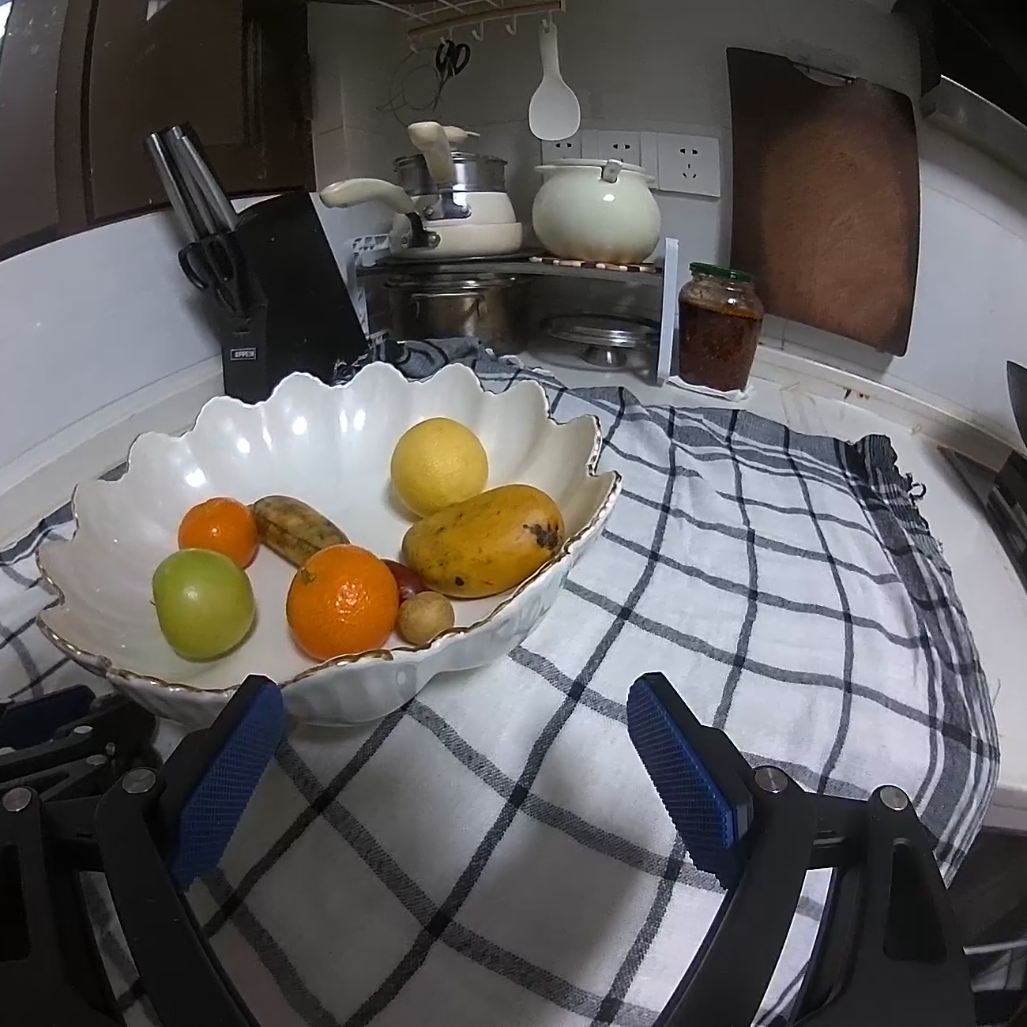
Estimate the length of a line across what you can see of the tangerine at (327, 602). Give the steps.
Real size ≈ 4.5 cm
Edges: (286, 611), (397, 588)
Size in the image = sqrt((397 - 286)^2 + (611 - 588)^2) = 113 px
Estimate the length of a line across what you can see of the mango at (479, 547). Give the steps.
Real size ≈ 6.9 cm
Edges: (416, 573), (561, 514)
Size in the image = sqrt((561 - 416)^2 + (573 - 514)^2) = 157 px
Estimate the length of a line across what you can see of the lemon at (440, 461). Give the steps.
Real size ≈ 5.2 cm
Edges: (392, 482), (481, 445)
Size in the image = sqrt((481 - 392)^2 + (482 - 445)^2) = 96 px
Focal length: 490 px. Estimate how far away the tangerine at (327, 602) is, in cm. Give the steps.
Distance = focal length * real size / size in the image = 490 * 4.5 / 113 = 19.5 cm
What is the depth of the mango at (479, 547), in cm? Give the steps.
Distance = focal length * real size / size in the image = 490 * 6.9 / 157 = 21.5 cm
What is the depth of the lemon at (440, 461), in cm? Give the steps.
Distance = focal length * real size / size in the image = 490 * 5.2 / 96 = 26.5 cm
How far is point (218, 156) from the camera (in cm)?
42.2
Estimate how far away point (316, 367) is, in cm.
48.3
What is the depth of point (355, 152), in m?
0.526
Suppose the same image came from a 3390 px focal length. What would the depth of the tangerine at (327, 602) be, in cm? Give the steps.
Distance = focal length * real size / size in the image = 3390 * 4.5 / 113 = 135.0 cm
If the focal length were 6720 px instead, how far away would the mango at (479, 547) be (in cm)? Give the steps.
Distance = focal length * real size / size in the image = 6720 * 6.9 / 157 = 295.3 cm
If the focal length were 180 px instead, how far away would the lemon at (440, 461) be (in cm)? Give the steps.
Distance = focal length * real size / size in the image = 180 * 5.2 / 96 = 9.8 cm
